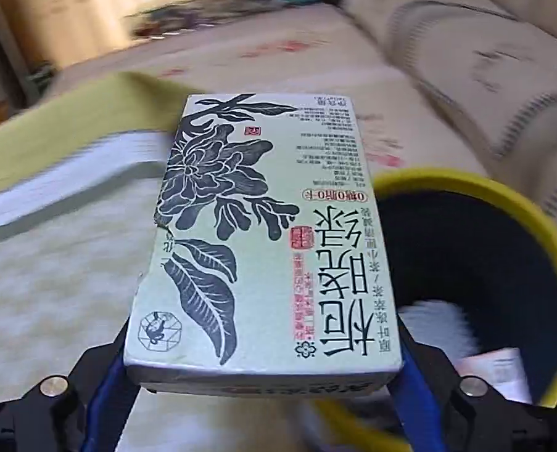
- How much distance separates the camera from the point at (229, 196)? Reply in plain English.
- The camera sees the point at (229, 196) at a depth of 11.9 centimeters.
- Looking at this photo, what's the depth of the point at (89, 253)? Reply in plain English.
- Along the camera's viewing axis, the point at (89, 253) is 23.2 centimeters out.
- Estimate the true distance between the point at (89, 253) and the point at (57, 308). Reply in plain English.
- Between the point at (89, 253) and the point at (57, 308), the distance is 4.5 centimeters.
